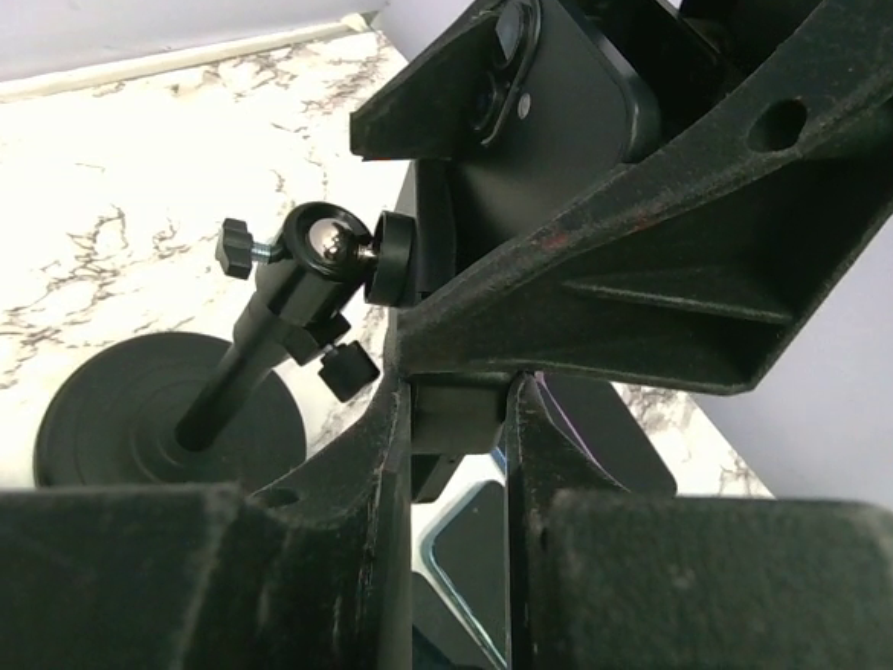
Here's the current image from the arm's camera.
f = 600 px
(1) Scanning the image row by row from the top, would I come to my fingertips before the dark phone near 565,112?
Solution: no
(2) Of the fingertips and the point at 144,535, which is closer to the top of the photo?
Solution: the fingertips
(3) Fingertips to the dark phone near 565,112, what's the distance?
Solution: around 0.069 metres
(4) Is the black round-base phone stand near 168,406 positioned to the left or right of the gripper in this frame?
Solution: left
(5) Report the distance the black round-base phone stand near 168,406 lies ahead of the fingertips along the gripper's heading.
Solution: around 0.059 metres
